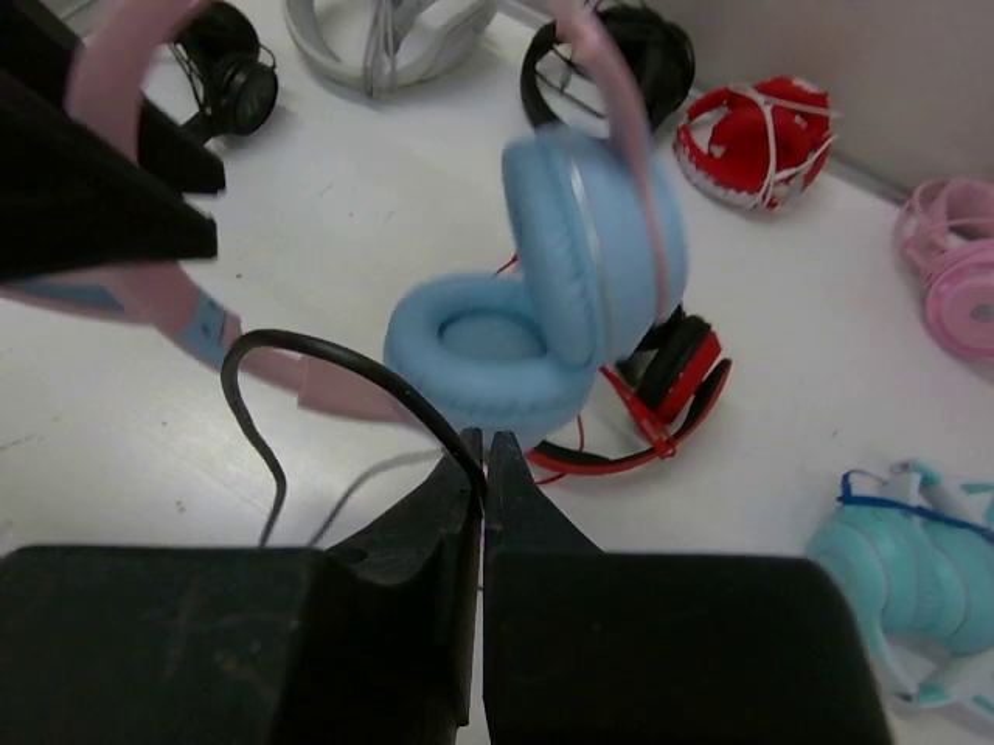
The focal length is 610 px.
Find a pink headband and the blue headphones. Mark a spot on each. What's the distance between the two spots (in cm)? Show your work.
Pink headband: pixel (157, 294), depth ≈ 19.1 cm
Blue headphones: pixel (912, 565), depth ≈ 39.9 cm
Offset across the image ≈ 40.8 cm
Depth offset = 39.9 - 19.1 = 20.8 cm
Straight-line distance = sqrt(offset across the image^2 + depth offset^2) = sqrt(40.8^2 + 20.8^2) = 45.8 cm
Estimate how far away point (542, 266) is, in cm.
19.8
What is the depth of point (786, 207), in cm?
62.1
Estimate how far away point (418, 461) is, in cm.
46.2
